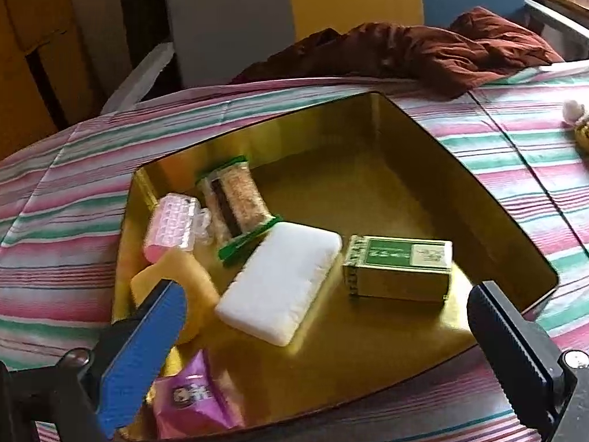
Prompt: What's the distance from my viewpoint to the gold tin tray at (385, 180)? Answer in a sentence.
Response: The range from the camera to the gold tin tray at (385, 180) is 34.5 centimetres.

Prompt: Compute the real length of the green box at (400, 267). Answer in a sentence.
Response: The estimate for the length of the green box at (400, 267) is 7.0 centimetres.

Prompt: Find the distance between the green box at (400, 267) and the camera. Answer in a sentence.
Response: The green box at (400, 267) has a depth from the camera of 22.1 centimetres.

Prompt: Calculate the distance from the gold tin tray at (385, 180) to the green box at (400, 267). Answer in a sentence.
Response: The actual distance between the gold tin tray at (385, 180) and the green box at (400, 267) is close to 13.6 centimetres.

